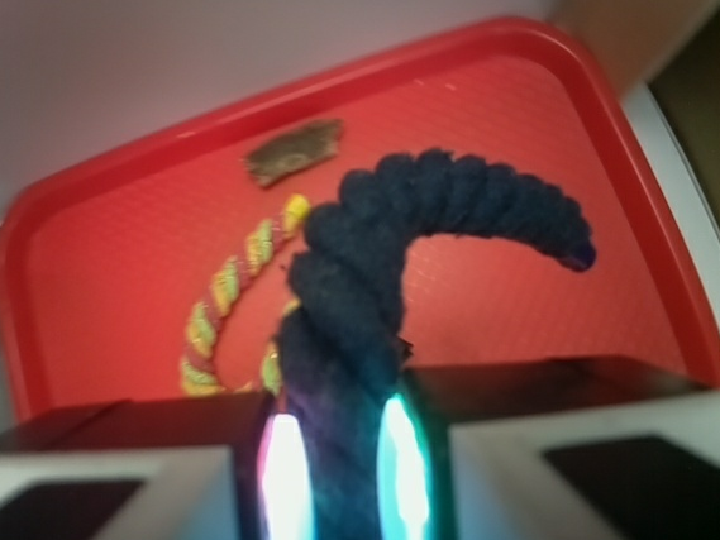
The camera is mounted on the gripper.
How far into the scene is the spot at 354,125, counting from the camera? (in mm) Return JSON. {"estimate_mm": 279}
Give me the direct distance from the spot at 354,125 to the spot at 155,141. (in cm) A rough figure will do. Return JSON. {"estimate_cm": 14}
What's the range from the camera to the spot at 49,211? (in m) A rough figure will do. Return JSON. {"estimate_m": 0.28}
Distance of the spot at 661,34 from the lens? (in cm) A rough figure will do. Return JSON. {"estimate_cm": 20}
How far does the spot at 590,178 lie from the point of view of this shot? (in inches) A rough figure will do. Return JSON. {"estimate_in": 10}
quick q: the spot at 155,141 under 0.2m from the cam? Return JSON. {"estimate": false}
